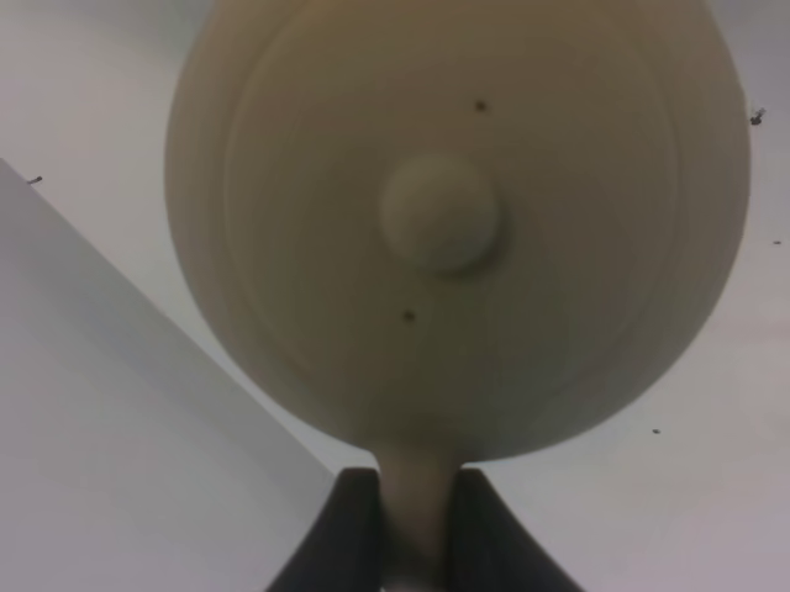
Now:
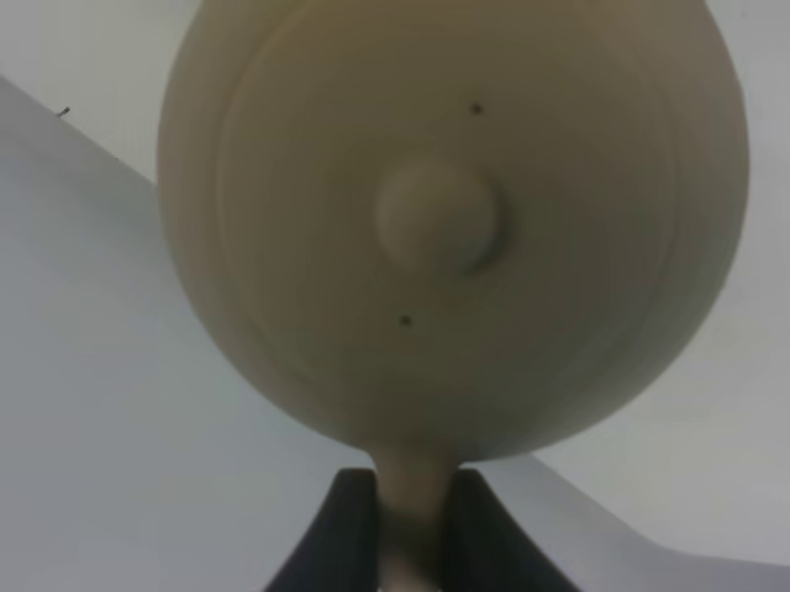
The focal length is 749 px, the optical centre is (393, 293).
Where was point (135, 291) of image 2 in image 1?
[68, 369]
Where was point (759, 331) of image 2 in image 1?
[685, 479]
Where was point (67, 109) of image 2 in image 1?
[39, 178]
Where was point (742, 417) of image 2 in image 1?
[661, 564]
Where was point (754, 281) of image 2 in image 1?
[686, 430]
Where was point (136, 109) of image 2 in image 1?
[112, 188]
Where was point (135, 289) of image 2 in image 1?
[68, 367]
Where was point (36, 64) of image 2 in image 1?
[19, 132]
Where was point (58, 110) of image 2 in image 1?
[30, 178]
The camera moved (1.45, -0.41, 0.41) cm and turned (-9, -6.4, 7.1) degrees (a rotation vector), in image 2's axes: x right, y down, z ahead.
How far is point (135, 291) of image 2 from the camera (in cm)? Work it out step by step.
In image 1: (68, 369)
Lens distortion: small
With the camera's turn undone = (68, 369) rotated by (9, 6.4, -7.1) degrees = (169, 283)
Shift in x = 169 − 135 = 34 px
Pixels from centre = 169 − 393 = -224 px
Depth = (focal length × move right − pixels from centre × move ahead) / shift = (749 × 1.45 − (-224) × 0.41) / 34 = (1086.05 − (-91.84)) / 34 = 1177.89 / 34 = 34.6 cm
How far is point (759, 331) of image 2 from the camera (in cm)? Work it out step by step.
In image 1: (685, 479)
Lens distortion: small
With the camera's turn undone = (685, 479) rotated by (9, 6.4, -7.1) degrees = (792, 321)
Shift in x = 792 − 759 = 33 px
Pixels from centre = 792 − 393 = 399 px
Depth = (focal length × move right − pixels from centre × move ahead) / shift = (749 × 1.45 − 399 × 0.41) / 33 = (1086.05 − 163.59) / 33 = 922.46 / 33 = 28.0 cm
